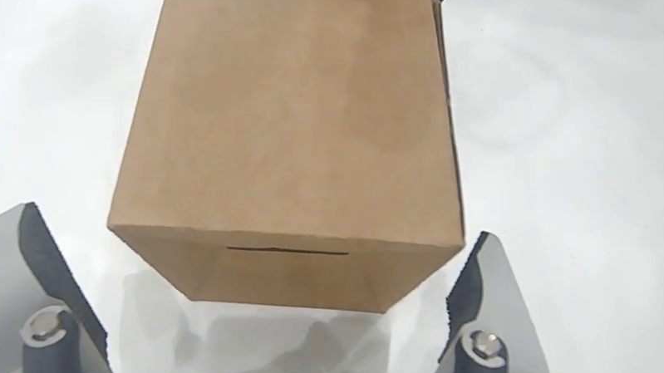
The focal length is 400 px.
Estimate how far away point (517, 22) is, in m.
0.222
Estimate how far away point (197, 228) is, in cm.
8.8
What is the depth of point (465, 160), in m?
0.187
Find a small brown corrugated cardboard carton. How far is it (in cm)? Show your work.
Location: (287, 165)
Endpoints: (121, 165), (451, 128)
Apparent size = sqrt((451 - 121)^2 + (165 - 128)^2) = 332 px
Actual size ≈ 8.0 cm
Depth = focal length * actual size / apparent size = 400 * 8.0 / 332 = 9.6 cm
